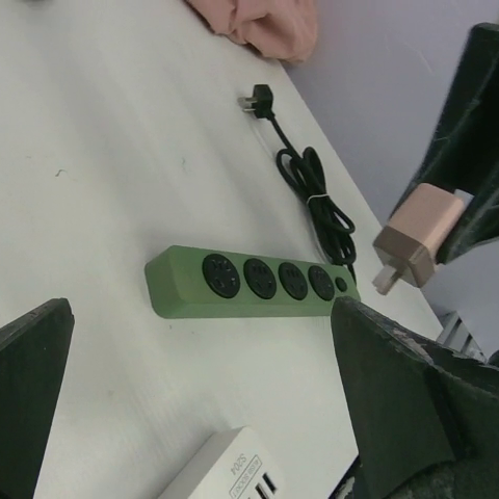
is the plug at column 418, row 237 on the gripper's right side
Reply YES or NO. YES
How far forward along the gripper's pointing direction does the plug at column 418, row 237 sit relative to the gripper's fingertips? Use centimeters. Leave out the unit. 7.0
